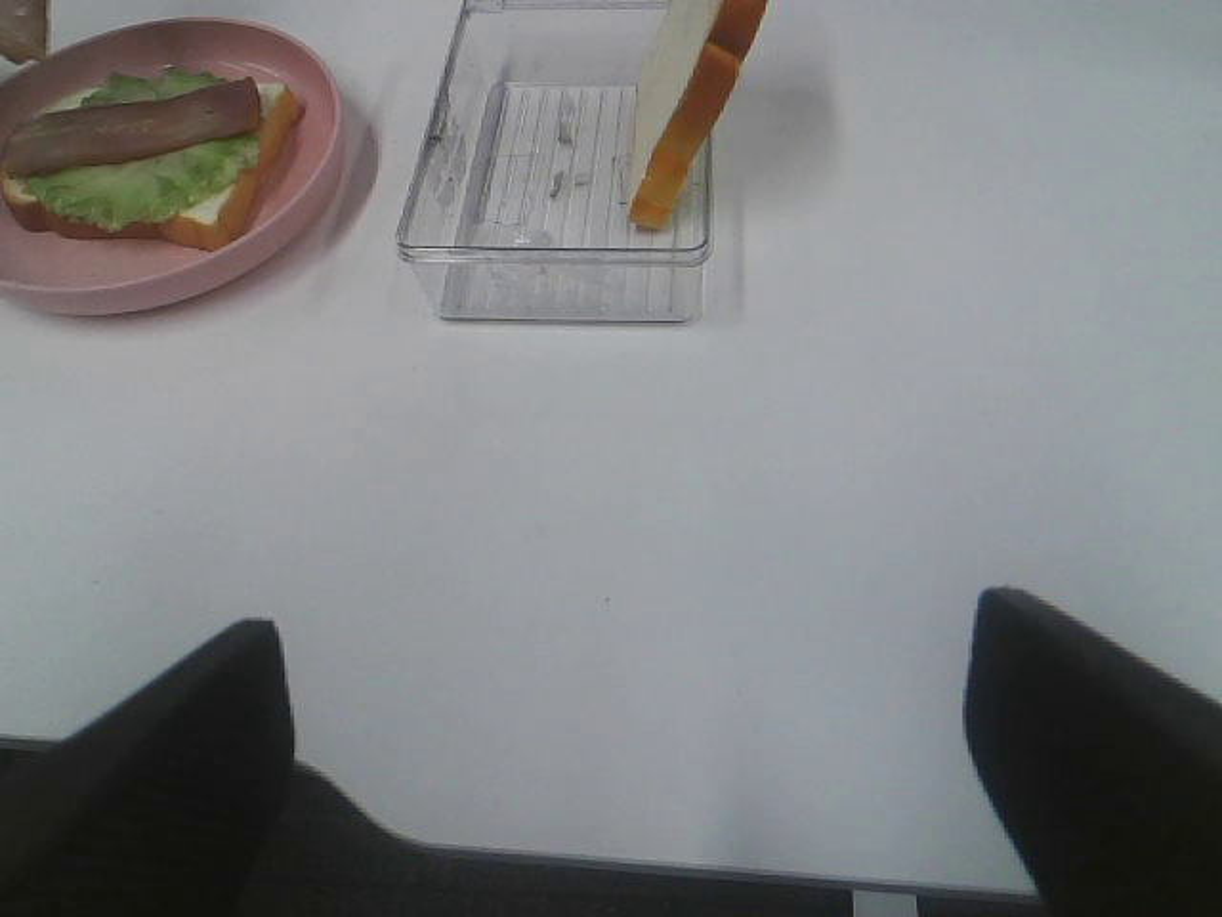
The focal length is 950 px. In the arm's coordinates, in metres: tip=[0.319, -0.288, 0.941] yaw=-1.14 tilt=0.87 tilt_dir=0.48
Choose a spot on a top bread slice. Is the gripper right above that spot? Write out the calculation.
Top bread slice: pixel (707, 37)
Where the gripper would land: (637, 840)
Offset right in the image ≈ 0.035 m
Offset up in the image ≈ 0.282 m
Image right, in the arm's axes = (cos(yaw), sin(yaw)) = (cos(-1.14), sin(-1.14)) = (0.418, -0.909)
Image up, in the arm's axes = (-sin(yaw), cos(yaw)) = (0.909, 0.418)
Move = offset right * image right + offset up * image up = 0.035 * (0.418, -0.909) + 0.282 * (0.909, 0.418) = (0.271, 0.086) m
Target = tip + move = (0.319, -0.288) + (0.271, 0.086) = (0.590, -0.202) m
Length of the move = sqrt(0.271^2 + 0.086^2) = 0.284 m
Lined up (within 0.02 m)? 0.284 >= 0.02, so no
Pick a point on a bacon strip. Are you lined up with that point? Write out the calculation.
Bacon strip: pixel (128, 132)
Where the gripper would land: (637, 840)
Offset right in the image ≈ -0.234 m
Offset up in the image ≈ 0.314 m
Image right, in the arm's axes = (cos(yaw), sin(yaw)) = (cos(-1.14), sin(-1.14)) = (0.418, -0.909)
Image up, in the arm's axes = (-sin(yaw), cos(yaw)) = (0.909, 0.418)
Move = offset right * image right + offset up * image up = -0.234 * (0.418, -0.909) + 0.314 * (0.909, 0.418) = (0.188, 0.344) m
Target = tip + move = (0.319, -0.288) + (0.188, 0.344) = (0.507, 0.056) m
Length of the move = sqrt(0.188^2 + 0.344^2) = 0.392 m
Lined up (within 0.02 m)? 0.392 >= 0.02, so no
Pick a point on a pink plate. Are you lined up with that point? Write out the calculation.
Pink plate: pixel (58, 276)
Where the gripper would land: (637, 840)
Offset right in the image ≈ -0.267 m
Offset up in the image ≈ 0.252 m
Image right, in the arm's axes = (cos(yaw), sin(yaw)) = (cos(-1.14), sin(-1.14)) = (0.418, -0.909)
Image up, in the arm's axes = (-sin(yaw), cos(yaw)) = (0.909, 0.418)
Move = offset right * image right + offset up * image up = -0.267 * (0.418, -0.909) + 0.252 * (0.909, 0.418) = (0.117, 0.348) m
Target = tip + move = (0.319, -0.288) + (0.117, 0.348) = (0.436, 0.060) m
Length of the move = sqrt(0.117^2 + 0.348^2) = 0.367 m
Lined up (within 0.02 m)? 0.367 >= 0.02, so no
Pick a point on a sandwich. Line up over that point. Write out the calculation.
Sandwich: pixel (163, 157)
Where the gripper would land: (637, 840)
Offset right in the image ≈ -0.217 m
Offset up in the image ≈ 0.301 m
Image right, in the arm's axes = (cos(yaw), sin(yaw)) = (cos(-1.14), sin(-1.14)) = (0.418, -0.909)
Image up, in the arm's axes = (-sin(yaw), cos(yaw)) = (0.909, 0.418)
Move = offset right * image right + offset up * image up = -0.217 * (0.418, -0.909) + 0.301 * (0.909, 0.418) = (0.183, 0.323) m
Target = tip + move = (0.319, -0.288) + (0.183, 0.323) = (0.502, 0.035) m
Length of the move = sqrt(0.183^2 + 0.323^2) = 0.371 m
Already lined up (within 0.02 m)? 0.371 >= 0.02, so no
